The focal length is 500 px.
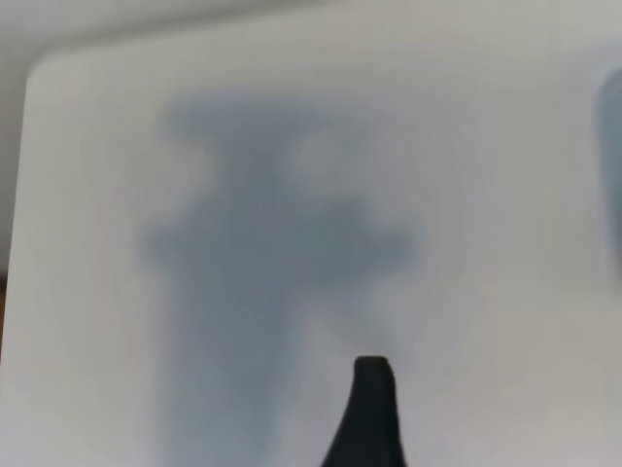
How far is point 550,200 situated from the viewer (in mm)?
359

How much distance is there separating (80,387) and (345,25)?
1.179 ft

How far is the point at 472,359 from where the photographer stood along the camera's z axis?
344mm

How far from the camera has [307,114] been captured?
0.408m

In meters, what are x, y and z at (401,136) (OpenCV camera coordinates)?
(0.066, -0.065, 0.389)

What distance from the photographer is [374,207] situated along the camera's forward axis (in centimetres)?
38.0

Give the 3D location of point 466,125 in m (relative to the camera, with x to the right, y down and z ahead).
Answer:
(0.114, -0.072, 0.382)

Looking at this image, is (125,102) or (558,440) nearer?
(558,440)

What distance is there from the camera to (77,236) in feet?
1.381

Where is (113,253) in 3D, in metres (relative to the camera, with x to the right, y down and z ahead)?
(-0.166, 0.027, 0.411)

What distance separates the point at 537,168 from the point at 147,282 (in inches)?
12.16

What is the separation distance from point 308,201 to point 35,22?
0.305 meters

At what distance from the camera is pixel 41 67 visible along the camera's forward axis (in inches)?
18.52

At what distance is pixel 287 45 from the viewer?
1.406 feet

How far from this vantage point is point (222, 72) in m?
0.433

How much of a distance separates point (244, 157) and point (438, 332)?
20.2cm

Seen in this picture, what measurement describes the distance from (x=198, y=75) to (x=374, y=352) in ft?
0.897

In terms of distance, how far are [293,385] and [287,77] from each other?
245mm

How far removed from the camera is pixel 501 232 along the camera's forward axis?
14.18 inches
